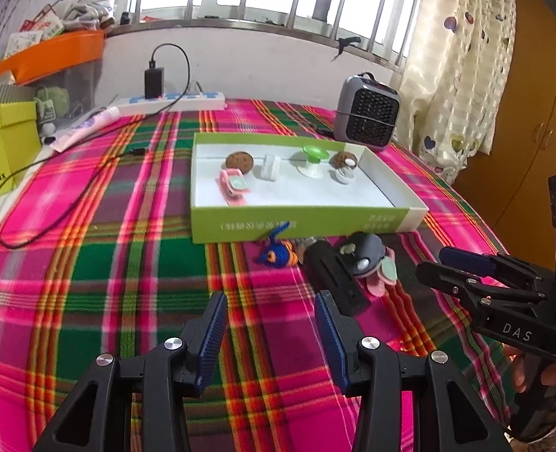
Question: How distant is point (109, 224) from point (303, 43)?
1: 0.165 m
2: 0.331 m
3: 0.666 m
Answer: 3: 0.666 m

Question: How far apart, point to point, are point (329, 284) and point (333, 192)?
1: 0.288 m
2: 0.143 m
Answer: 2: 0.143 m

Question: What's the depth to point (124, 309)?
1: 0.082 m
2: 0.127 m
Answer: 2: 0.127 m

Question: How far back is point (303, 43) relative to point (300, 389), as seen by the camera?
1: 0.420 m
2: 0.668 m
3: 1.063 m
Answer: 1: 0.420 m

Question: What's the as-the-crow-flies distance from point (300, 389) to point (402, 127)?
1: 0.251 m
2: 0.472 m
3: 0.888 m
Answer: 3: 0.888 m

